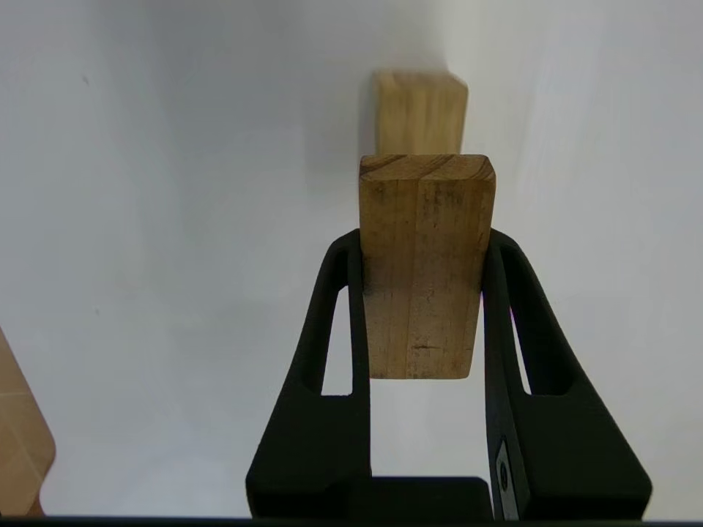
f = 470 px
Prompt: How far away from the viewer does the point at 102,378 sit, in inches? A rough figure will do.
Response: Roughly 11in from the viewpoint.

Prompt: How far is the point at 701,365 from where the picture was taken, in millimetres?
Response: The camera is 332mm from the point at 701,365.

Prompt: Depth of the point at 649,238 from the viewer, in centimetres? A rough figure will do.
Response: It's about 27cm away.

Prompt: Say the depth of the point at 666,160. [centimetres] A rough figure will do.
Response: 25cm from the camera.

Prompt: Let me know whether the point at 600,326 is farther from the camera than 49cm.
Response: No

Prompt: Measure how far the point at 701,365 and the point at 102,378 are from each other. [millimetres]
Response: It comes to 408mm.

